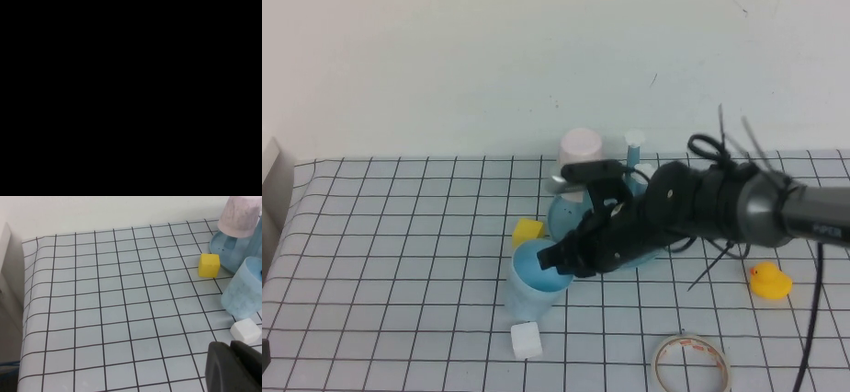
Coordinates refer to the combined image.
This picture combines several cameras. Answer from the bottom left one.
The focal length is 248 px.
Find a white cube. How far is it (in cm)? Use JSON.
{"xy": [245, 331], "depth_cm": 44.2}
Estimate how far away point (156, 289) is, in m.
0.546
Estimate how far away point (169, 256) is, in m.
0.618
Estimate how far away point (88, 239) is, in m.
0.670
